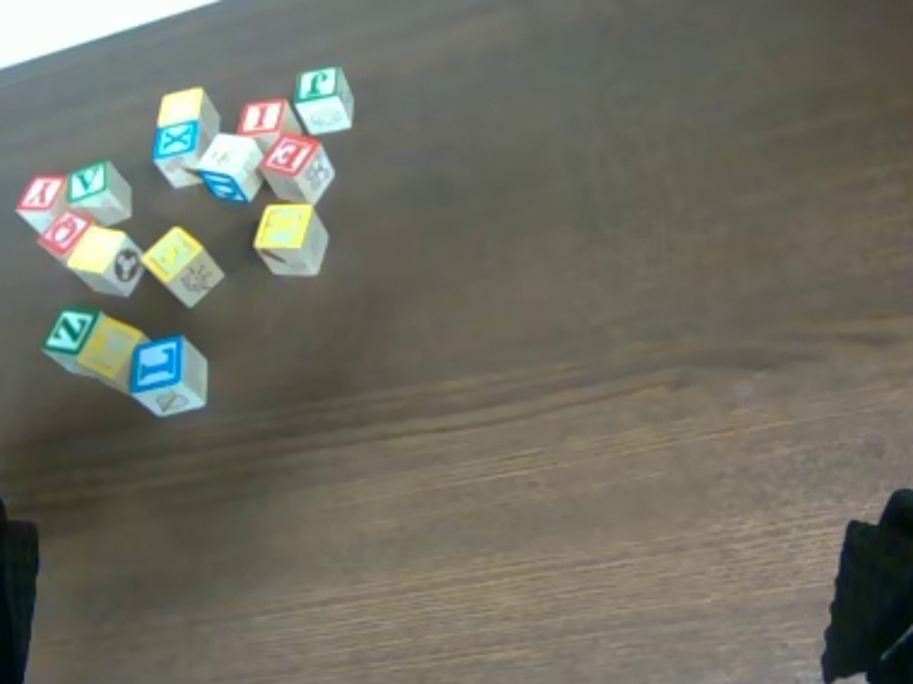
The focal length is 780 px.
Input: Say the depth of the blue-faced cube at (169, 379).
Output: Approximately 0.414 metres.
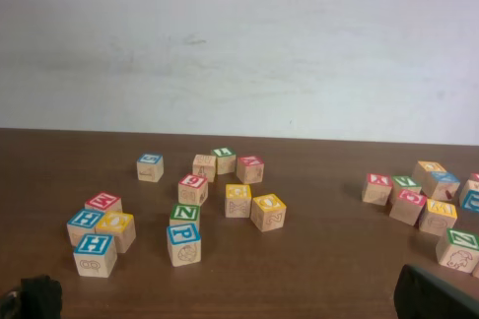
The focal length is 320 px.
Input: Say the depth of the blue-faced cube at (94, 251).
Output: Approximately 0.300 metres.
